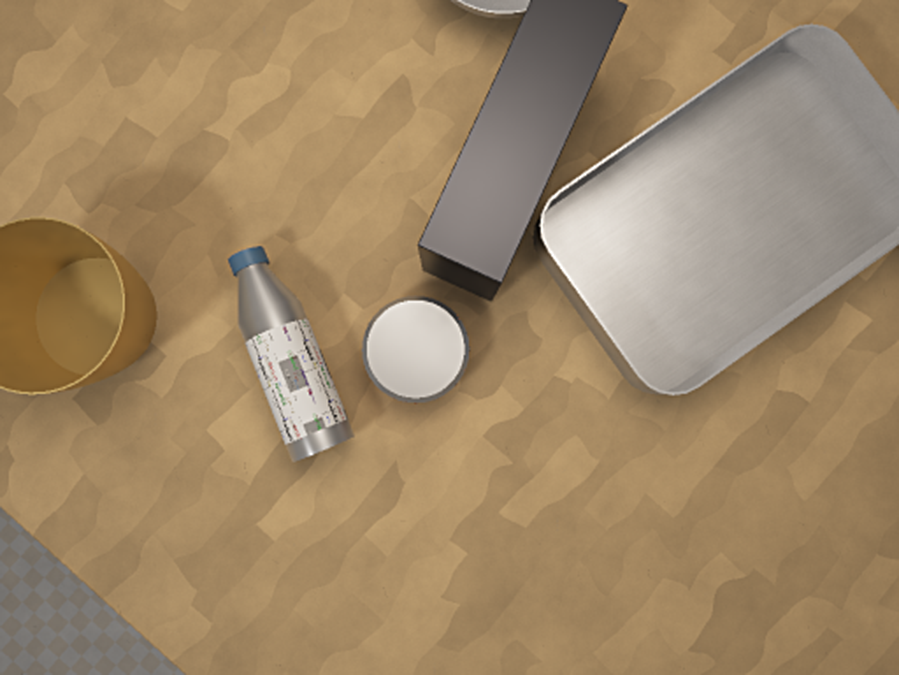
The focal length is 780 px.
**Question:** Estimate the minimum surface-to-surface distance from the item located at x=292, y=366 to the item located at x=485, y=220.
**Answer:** 4.0 inches

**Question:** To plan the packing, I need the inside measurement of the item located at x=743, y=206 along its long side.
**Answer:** 11.2 inches

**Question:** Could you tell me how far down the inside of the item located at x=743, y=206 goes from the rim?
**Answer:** 1.9 inches

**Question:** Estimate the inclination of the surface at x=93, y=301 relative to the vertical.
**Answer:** 90 degrees

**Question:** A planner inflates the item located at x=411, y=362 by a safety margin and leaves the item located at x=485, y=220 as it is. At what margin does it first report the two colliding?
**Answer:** 0.8 inches

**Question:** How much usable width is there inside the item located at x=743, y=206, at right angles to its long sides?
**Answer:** 7.2 inches

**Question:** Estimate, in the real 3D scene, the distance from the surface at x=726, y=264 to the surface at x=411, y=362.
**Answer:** 10.9 inches

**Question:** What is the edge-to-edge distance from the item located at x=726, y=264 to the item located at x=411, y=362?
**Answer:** 3.4 inches

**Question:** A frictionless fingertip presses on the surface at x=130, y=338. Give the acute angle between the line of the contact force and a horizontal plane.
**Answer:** 6 degrees

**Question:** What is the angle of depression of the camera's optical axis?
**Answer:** 87 degrees

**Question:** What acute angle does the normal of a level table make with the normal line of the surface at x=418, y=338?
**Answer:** 0 degrees

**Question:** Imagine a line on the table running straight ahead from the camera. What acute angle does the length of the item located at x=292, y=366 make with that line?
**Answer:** 26 degrees

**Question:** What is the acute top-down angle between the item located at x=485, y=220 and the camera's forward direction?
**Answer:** 21 degrees

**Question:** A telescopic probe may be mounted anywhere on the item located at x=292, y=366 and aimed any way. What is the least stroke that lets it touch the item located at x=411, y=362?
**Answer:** 1.1 inches

